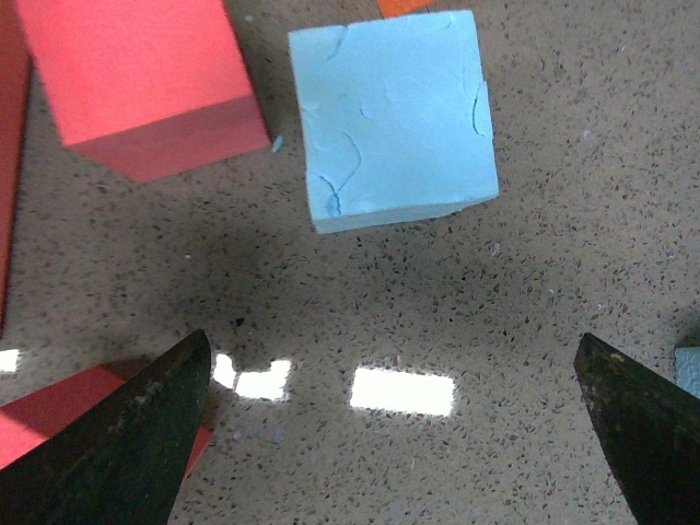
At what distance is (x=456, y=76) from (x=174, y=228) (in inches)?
5.17

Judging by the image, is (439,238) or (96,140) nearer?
(96,140)

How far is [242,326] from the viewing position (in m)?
0.194

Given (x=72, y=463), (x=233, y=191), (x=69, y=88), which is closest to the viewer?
(x=72, y=463)

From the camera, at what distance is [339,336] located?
0.651 ft

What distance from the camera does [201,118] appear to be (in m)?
0.143

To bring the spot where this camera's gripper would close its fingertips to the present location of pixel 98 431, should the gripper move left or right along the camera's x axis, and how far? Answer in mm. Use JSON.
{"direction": "left", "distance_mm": 49}

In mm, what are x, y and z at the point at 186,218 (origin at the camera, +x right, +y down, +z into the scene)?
(-72, -23, 193)

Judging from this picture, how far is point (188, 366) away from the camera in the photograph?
0.285 feet

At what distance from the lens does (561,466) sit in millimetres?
207

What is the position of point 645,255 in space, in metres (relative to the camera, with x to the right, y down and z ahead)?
(0.146, -0.007, 0.213)

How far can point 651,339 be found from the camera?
0.212m

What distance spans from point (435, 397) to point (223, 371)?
97 mm

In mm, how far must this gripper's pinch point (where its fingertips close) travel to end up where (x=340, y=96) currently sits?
82

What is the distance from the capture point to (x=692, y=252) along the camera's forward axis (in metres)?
0.215

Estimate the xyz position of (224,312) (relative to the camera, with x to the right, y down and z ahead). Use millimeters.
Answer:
(-55, 19, 194)

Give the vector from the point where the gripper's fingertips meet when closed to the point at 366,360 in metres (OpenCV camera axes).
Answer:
(-0.002, 0.023, 0.098)

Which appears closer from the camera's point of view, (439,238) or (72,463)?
(72,463)

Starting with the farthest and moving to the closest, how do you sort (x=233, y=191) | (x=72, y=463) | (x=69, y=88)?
(x=233, y=191), (x=69, y=88), (x=72, y=463)

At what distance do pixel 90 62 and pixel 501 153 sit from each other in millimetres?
170

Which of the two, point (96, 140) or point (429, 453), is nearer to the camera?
point (96, 140)

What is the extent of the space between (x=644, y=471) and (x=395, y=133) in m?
0.108

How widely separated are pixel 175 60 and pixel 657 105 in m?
0.224

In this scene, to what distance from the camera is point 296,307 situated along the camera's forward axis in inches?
7.76

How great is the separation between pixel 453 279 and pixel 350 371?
6.4 centimetres

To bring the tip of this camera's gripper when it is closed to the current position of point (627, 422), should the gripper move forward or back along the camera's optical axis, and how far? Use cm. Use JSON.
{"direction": "back", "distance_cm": 1.8}

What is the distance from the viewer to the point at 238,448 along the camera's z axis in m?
0.193
